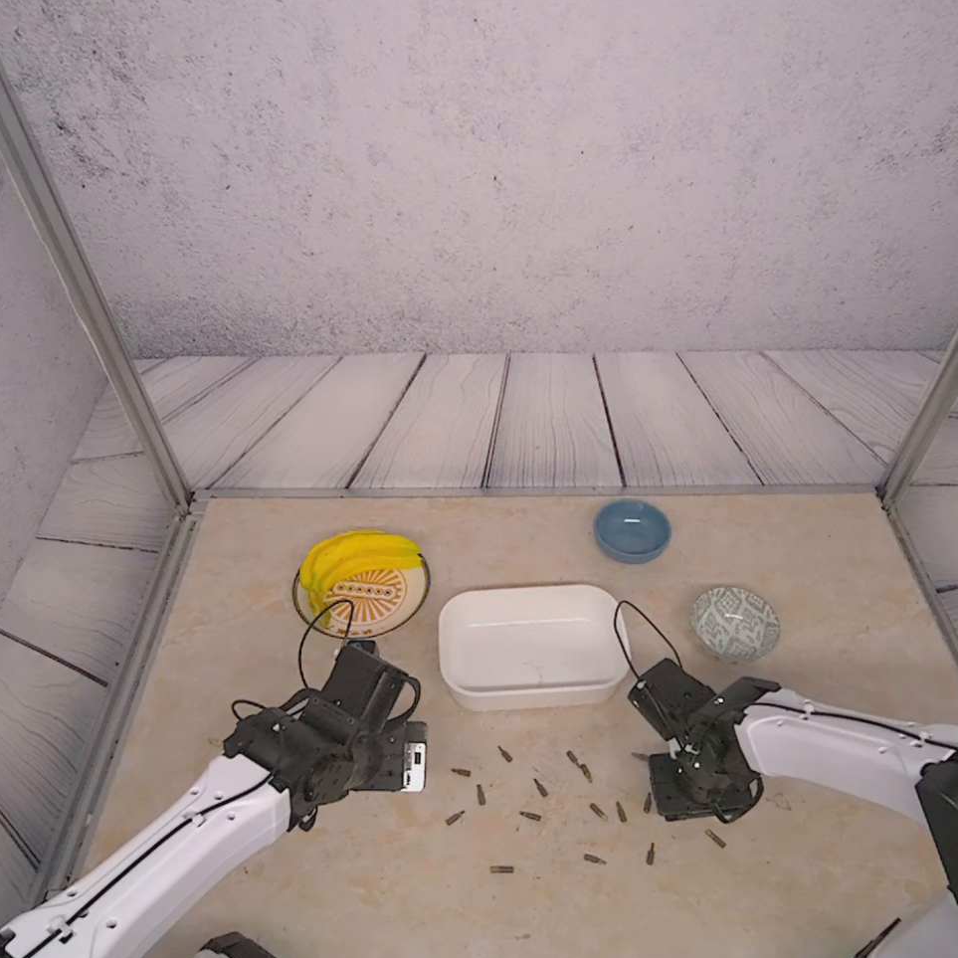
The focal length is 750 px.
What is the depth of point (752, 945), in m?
0.800
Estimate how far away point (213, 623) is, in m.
1.074
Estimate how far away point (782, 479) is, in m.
1.265
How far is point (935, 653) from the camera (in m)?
1.040
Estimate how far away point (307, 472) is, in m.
1.247
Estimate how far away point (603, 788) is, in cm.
91.2
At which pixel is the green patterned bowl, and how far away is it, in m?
(733, 625), 1.050 m
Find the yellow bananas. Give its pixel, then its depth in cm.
(329, 559), 107.4 cm
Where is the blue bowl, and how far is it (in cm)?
(626, 530), 115.5 cm
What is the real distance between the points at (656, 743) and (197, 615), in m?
0.666
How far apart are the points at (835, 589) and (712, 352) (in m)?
0.390
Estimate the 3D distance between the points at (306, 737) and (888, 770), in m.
0.420
